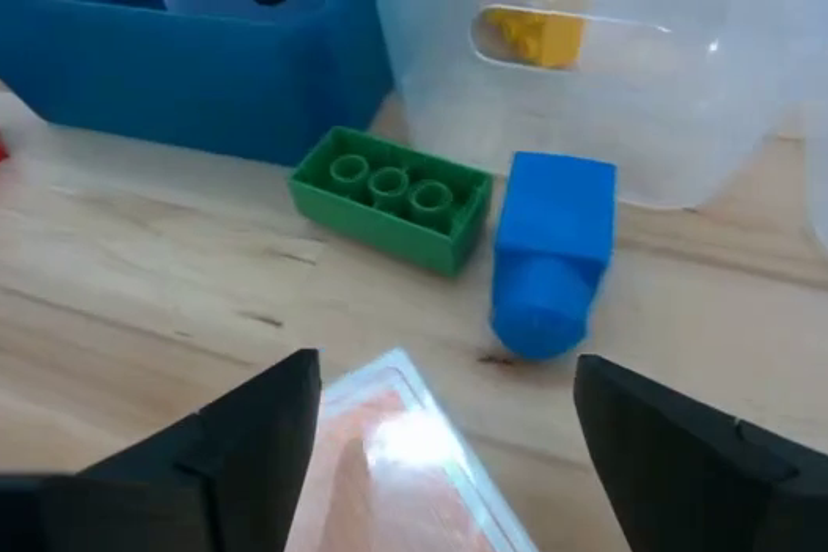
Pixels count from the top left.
Prompt: If the blue brick at <550, 260> had been mistakenly moved to exactly where the green brick at <388, 195> is, which way would it need to go back in the image, left or right?
(A) left
(B) right
Response: (B) right

Prompt: To crop this photo so the blue brick at <550, 260> is cut out but the green brick at <388, 195> stays in, which side should be trimmed: left or right?
(A) right
(B) left
Response: (A) right

